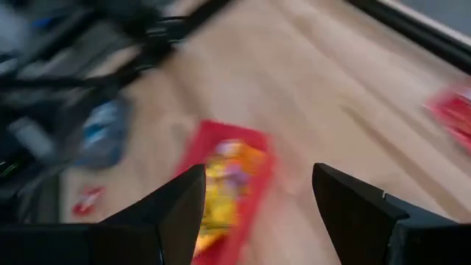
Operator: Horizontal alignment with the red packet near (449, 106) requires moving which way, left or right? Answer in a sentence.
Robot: I'm going with right.
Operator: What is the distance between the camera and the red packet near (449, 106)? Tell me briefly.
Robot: Maybe 11.5 inches.
